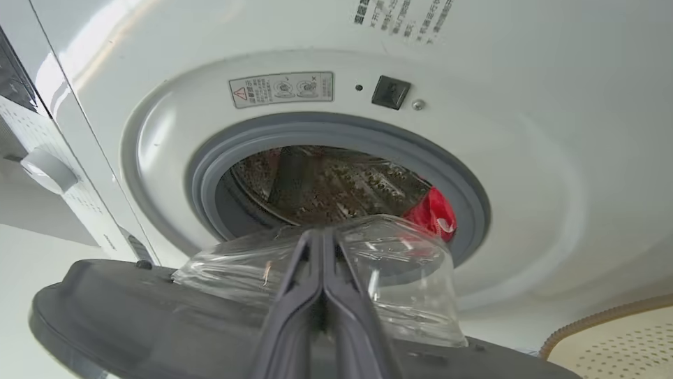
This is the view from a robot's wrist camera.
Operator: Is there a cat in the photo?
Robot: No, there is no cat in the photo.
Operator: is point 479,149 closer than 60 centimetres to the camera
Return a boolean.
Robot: True
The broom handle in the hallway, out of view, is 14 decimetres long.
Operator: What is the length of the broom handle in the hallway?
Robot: 14 decimetres
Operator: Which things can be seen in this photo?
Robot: A white front-loading washing machine with its door open, a red item and a patterned item in the drum, a gripper, and part of a beige perforated basket.
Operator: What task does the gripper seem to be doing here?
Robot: Loading or unloading a washing machine
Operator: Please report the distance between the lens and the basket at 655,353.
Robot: Depth: 43.0 centimetres.
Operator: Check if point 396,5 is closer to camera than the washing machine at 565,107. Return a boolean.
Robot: True
